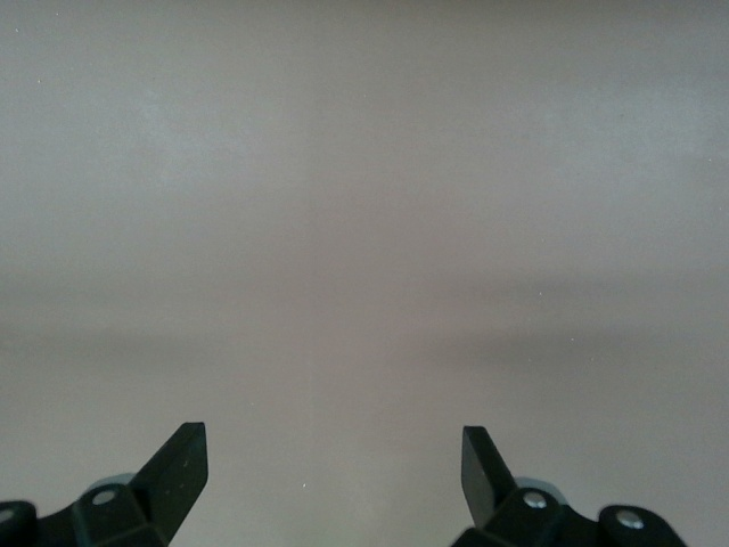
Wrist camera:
Would you say the spot at [623, 260] sits under 80 cm away from the camera? Answer yes or no. yes
Checking: how far is the spot at [576, 103] from my camera right now, in centimeters? 53.3 cm
How far is it from the spot at [630, 522] over to the spot at [162, 499], in centimeters? 11.6 cm
At what distance from the camera does the spot at [256, 164] appear, in centimeters? 54.4 cm
